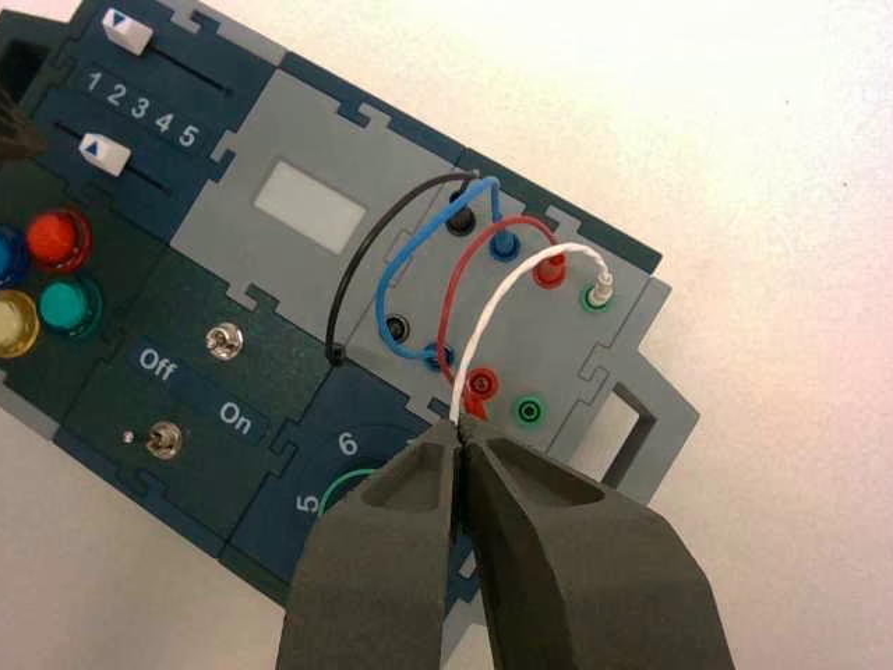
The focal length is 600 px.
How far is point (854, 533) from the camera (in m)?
0.316
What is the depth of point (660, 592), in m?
0.070
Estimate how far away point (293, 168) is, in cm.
27.7
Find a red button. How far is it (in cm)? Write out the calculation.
Pixel: (59, 231)
Edges: (59, 210), (59, 271)
Apparent span = 271 - 210 = 61 px
Actual span ≈ 2.9 cm
Distance from the camera = focal length · actual span / apparent span = 600 · 2.9 / 61 = 28.5 cm
